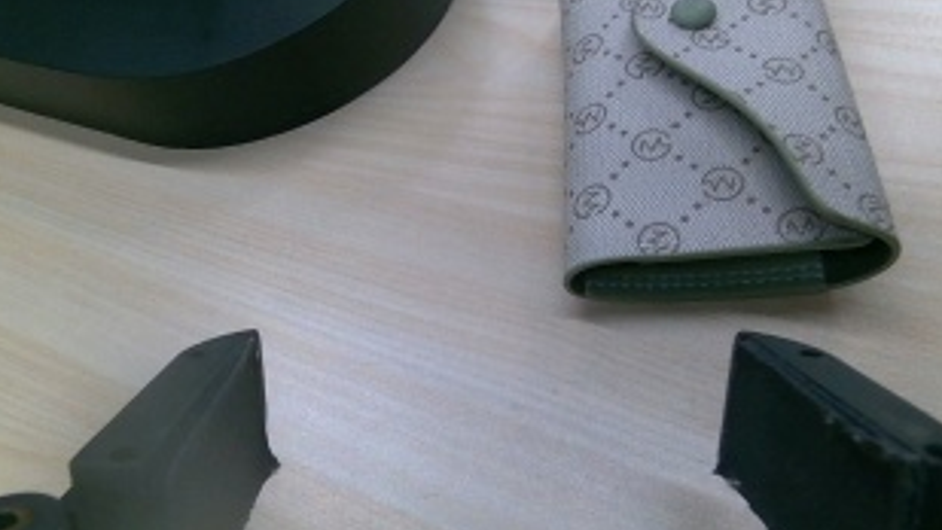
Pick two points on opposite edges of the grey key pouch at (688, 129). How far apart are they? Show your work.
Actual size ≈ 6.2 cm
Edge pixels: (565, 132), (860, 126)
Size in the image = √((860 − 565)² + (132 − 126)²) = 295 px
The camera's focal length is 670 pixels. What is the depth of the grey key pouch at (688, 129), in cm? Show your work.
Distance = focal length × actual size ÷ size in the image = 670 × 6.2 ÷ 295 = 14.1 cm
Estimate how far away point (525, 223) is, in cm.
17.0
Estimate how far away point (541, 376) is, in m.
0.15
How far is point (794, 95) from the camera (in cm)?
13.8
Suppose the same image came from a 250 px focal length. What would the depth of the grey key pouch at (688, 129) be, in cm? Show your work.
Distance = focal length × actual size ÷ size in the image = 250 × 6.2 ÷ 295 = 5.3 cm
